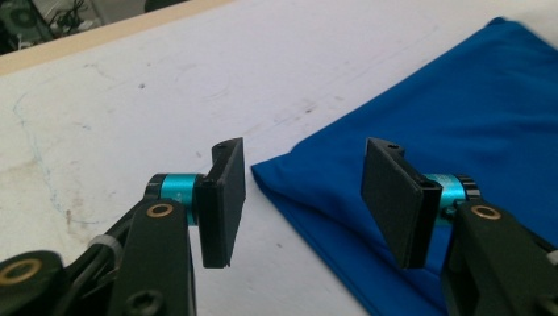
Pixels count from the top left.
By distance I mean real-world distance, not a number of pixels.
measured distance point (109, 127) to point (282, 177)	144 mm
depth difference (point (541, 124) farther than point (282, 177))	43 mm
more remote of point (441, 21) and point (109, 127)	Point (441, 21)
far object point (502, 138) vs point (104, 70)	Point (104, 70)
point (26, 137) depth estimate	215 mm
est. distance point (104, 70) to point (26, 137)	91 mm
